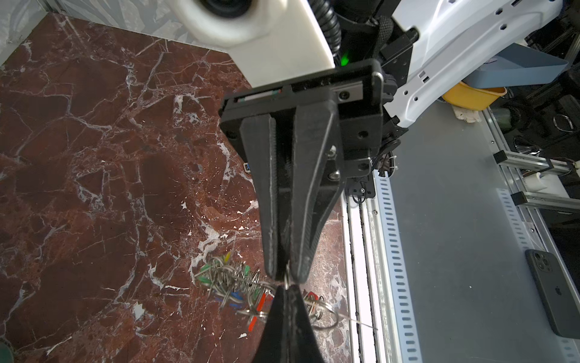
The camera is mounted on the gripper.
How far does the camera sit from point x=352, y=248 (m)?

approx. 0.412 metres

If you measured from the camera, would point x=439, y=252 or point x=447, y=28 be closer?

point x=447, y=28

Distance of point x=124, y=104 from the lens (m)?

approx. 0.426 metres

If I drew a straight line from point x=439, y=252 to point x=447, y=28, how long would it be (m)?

approx. 0.418 metres

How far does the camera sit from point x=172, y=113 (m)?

approx. 0.442 metres

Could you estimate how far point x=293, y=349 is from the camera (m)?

approx. 0.061 metres

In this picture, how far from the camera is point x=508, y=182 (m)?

approx. 0.581 metres

